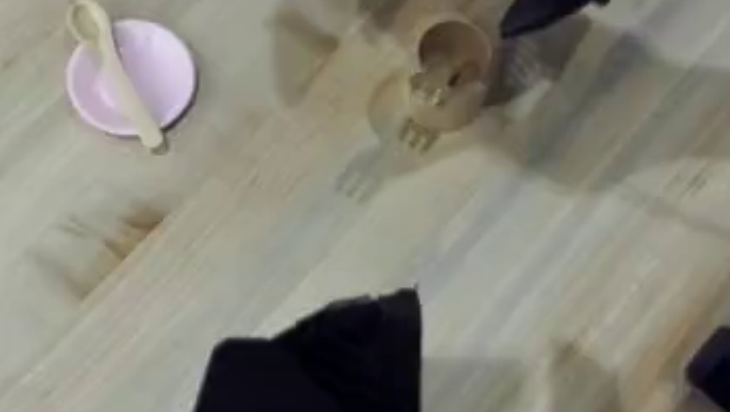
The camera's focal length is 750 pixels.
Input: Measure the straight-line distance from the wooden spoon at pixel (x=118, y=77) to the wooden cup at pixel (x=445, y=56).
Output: Approximately 21.1 centimeters.
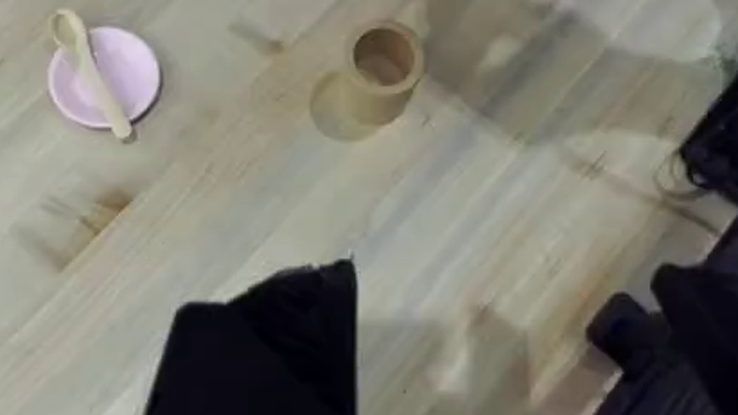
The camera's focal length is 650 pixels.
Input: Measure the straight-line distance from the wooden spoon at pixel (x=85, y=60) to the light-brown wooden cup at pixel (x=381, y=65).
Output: Approximately 22.0 centimeters.
